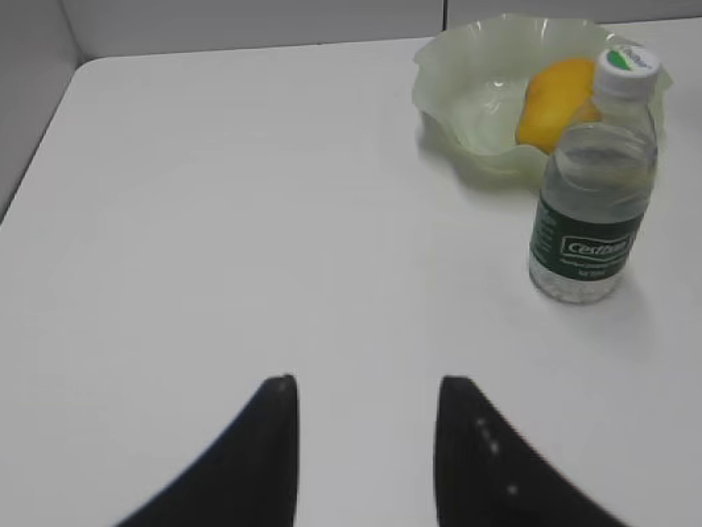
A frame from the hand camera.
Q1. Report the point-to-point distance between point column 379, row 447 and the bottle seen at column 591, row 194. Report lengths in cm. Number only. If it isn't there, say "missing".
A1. 18.9

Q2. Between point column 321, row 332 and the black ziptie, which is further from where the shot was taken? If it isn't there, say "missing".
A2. missing

